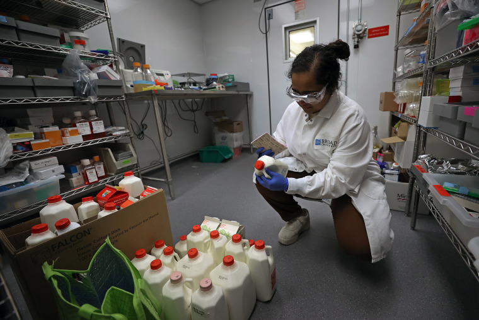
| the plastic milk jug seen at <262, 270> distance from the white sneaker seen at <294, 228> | 0.43 metres |
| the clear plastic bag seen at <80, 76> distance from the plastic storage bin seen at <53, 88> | 0.18 metres |
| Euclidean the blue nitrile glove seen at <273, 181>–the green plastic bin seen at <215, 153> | 1.92 metres |
